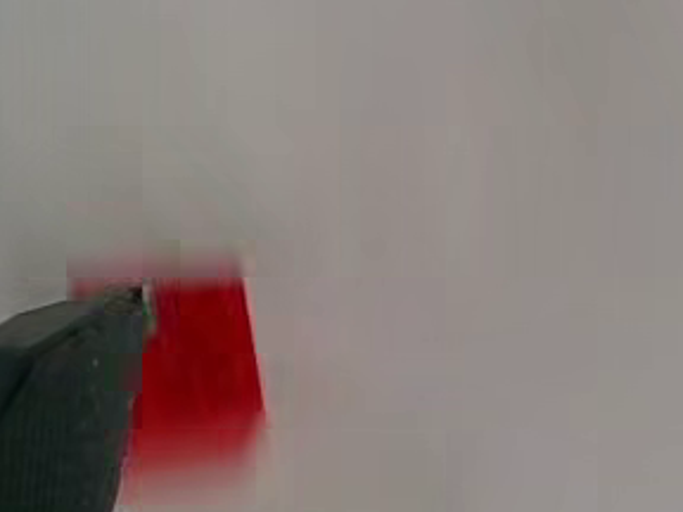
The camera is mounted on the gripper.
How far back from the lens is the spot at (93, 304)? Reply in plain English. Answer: That's 92 millimeters.
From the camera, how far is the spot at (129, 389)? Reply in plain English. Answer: It's about 102 millimeters away.
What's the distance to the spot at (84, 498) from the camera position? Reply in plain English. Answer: Approximately 88 millimeters.
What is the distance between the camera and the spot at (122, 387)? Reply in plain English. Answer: 99 millimeters from the camera.
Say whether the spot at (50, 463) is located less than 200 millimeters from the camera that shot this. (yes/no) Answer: yes
